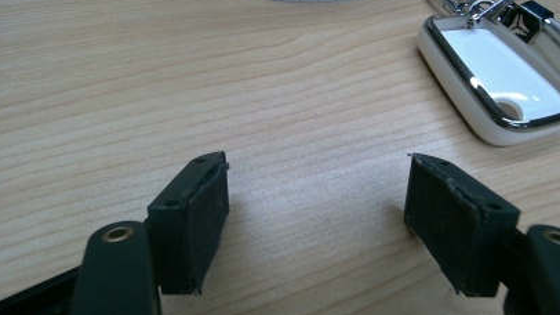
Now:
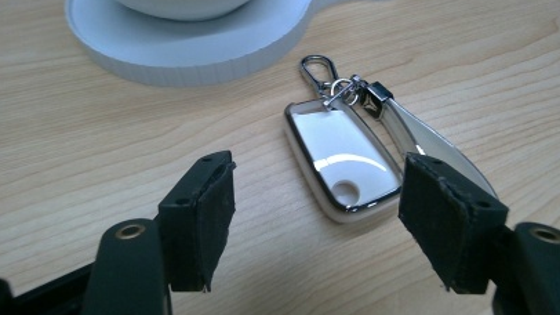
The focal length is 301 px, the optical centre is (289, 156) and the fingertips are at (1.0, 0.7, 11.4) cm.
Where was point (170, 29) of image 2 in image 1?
out of view
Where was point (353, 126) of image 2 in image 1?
[505, 47]
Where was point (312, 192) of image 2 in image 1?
[458, 112]
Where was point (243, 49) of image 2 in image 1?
out of view
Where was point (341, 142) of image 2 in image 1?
[495, 61]
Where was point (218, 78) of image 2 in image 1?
out of view
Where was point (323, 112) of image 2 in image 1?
[467, 30]
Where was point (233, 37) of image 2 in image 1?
out of view
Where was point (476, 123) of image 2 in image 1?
out of view
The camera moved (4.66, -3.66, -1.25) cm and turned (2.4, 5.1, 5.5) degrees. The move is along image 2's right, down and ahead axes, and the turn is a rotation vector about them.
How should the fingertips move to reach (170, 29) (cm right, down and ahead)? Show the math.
Match in image 1: out of view, so can't triangulate
Depth ≈ 19.2 cm
Right of the camera = (x - centre x) * depth / focal length = (170 - 289) * 19.2 / 301 = -7.6 cm
Down from the camera = (y - centre y) * depth / focal length = (29 - 156) * 19.2 / 301 = -8.1 cm
Offset = (right, down, depth) - fingertips = (-7.6, -8.1, 19.2) - (1.0, 0.7, 11.4) = (-8.6, -8.8, 7.8) cm
Between the fingers? no
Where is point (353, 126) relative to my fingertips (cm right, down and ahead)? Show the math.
Match in image 1: (505, 47)
Lens distortion: small
Corrected for the turn = (505, 47) rotated by (-2.4, -5.1, -5.5) degrees = (454, 49)
Disparity in x = 454 - 353 = 101 px
Pixels from centre = 454 - 289 = 165 px
Depth = (focal length * move right - pixels from centre * move ahead) / disparity = (301 * 4.66 - 165 * (-1.25)) / 101 = (1402.66 - (-206.25)) / 101 = 1608.91 / 101 = 15.9 cm
Right of the camera = (x - centre x) * depth / focal length = (353 - 289) * 15.9 / 301 = 3.4 cm
Down from the camera = (y - centre y) * depth / focal length = (126 - 156) * 15.9 / 301 = -1.6 cm
Offset = (right, down, depth) - fingertips = (3.4, -1.6, 15.9) - (1.0, 0.7, 11.4) = (2.4, -2.3, 4.5) cm
Between the fingers? no
